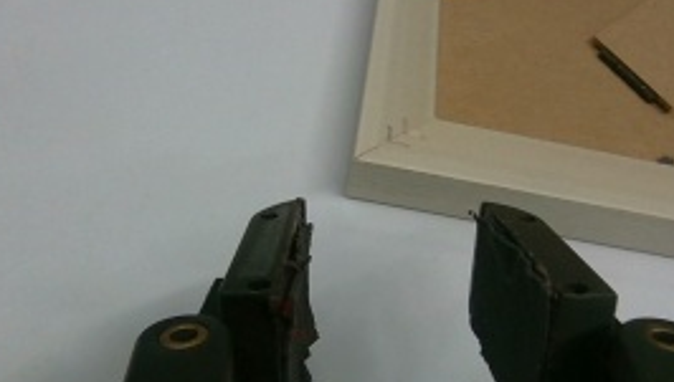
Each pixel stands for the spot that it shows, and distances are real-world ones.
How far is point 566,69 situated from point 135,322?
6.75 inches

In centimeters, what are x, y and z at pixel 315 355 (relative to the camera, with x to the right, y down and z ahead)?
(-0.6, 4.3, 14.1)

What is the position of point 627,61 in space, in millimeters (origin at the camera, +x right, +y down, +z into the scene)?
(109, -48, 209)

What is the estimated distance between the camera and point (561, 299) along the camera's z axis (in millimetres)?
72

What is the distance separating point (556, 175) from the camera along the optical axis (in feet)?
0.543

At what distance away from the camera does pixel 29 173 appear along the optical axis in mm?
164

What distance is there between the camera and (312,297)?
5.95 inches

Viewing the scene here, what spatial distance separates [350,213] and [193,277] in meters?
0.051

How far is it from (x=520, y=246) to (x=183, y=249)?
0.100 m

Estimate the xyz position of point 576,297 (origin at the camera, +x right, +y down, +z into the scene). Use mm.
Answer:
(32, 14, 72)

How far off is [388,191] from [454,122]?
0.114 ft

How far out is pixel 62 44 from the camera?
7.77 inches

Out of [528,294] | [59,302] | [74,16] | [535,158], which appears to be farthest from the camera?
[74,16]

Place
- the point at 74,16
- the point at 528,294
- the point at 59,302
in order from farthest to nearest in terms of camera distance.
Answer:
1. the point at 74,16
2. the point at 59,302
3. the point at 528,294

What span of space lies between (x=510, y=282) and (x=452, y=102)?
0.362ft

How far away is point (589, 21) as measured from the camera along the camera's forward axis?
0.225 meters

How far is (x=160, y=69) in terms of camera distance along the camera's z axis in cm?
19.7

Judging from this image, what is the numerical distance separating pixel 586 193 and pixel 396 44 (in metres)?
0.080

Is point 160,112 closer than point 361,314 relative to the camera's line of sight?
No

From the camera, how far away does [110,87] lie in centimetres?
18.8

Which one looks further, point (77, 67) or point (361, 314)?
point (77, 67)

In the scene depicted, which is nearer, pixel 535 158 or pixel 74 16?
pixel 535 158

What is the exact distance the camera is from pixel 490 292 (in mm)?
95
